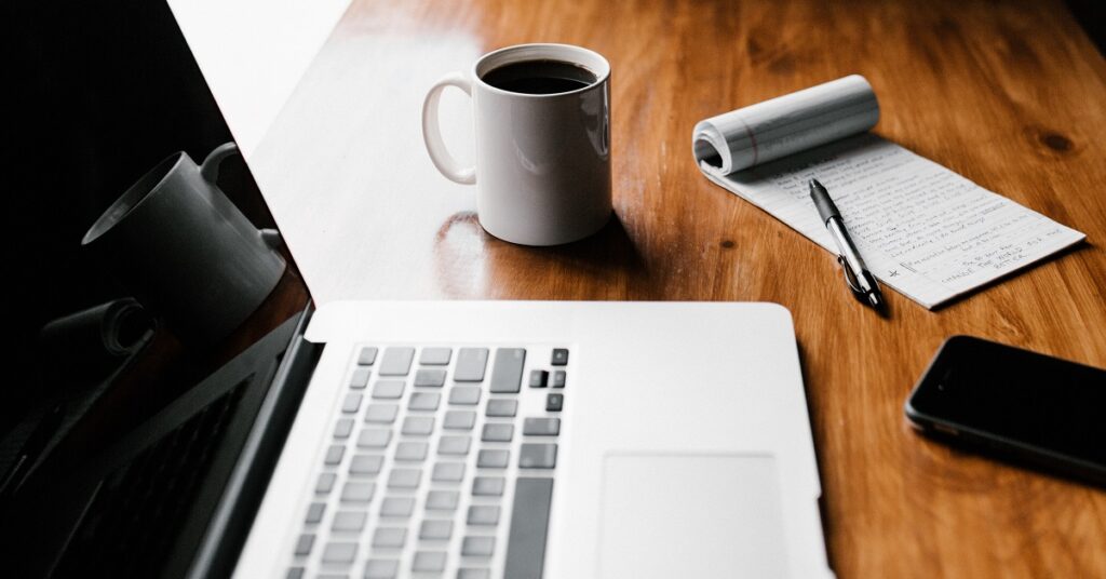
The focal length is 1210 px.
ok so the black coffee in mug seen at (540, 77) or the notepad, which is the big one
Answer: notepad
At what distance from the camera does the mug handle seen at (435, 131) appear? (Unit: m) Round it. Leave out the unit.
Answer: 0.75
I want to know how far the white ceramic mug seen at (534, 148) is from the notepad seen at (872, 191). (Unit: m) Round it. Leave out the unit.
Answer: 0.24
